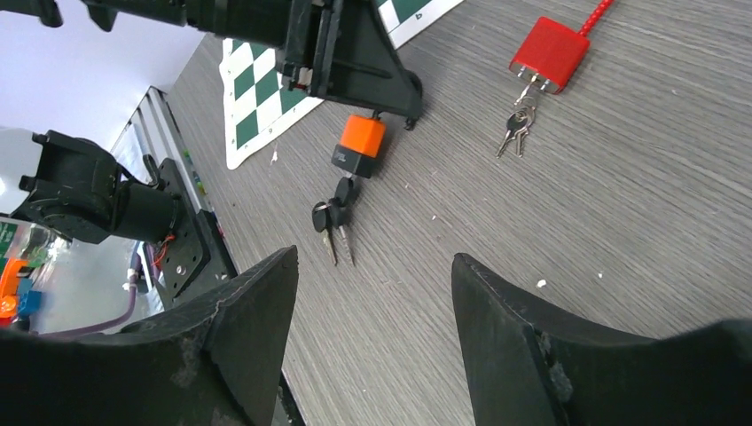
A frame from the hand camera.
[request] If a robot told to pick up whichever of the red lock or the key @ [322, 217] is on the left grabbed the wrong one, which did it grab?
[reply] the red lock
[request] To carry the key @ [322, 217] over to the red lock, should the arm head toward the right side of the frame?
[reply] yes
[request] If you read the image row by row starting at the top edge, which of the red lock or the key @ [322, 217] comes up first?
[reply] the red lock
[request] Rejecting the object shown higher in the frame, which of the key @ [322, 217] or the red lock would be chosen?
[reply] the key
